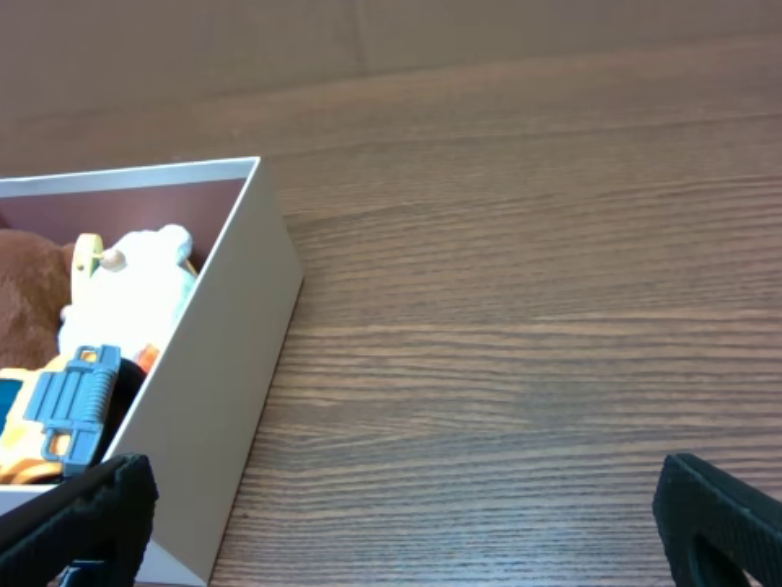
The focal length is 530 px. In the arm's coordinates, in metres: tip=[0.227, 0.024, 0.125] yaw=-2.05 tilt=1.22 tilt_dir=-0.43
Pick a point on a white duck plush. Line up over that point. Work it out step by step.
White duck plush: pixel (132, 276)
Going straight down, the gripper lands: below the image
Error right in the image ~ -0.147 m
Error up in the image ~ 0.151 m
Image right, in the arm's axes = (cos(yaw), sin(yaw)) = (cos(-2.05), sin(-2.05)) = (-0.461, -0.887)
Image up, in the arm's axes = (-sin(yaw), cos(yaw)) = (0.887, -0.461)
Move = error right * image right + error up * image up = -0.147 * (-0.461, -0.887) + 0.151 * (0.887, -0.461) = (0.202, 0.061) m
Goal = tip + move = (0.227, 0.024) + (0.202, 0.061) = (0.429, 0.085) m
Length of the move = sqrt(0.202**2 + 0.061**2) = 0.211 m
Lined up before the move (within 0.02 m)? 0.211 >= 0.02, so no
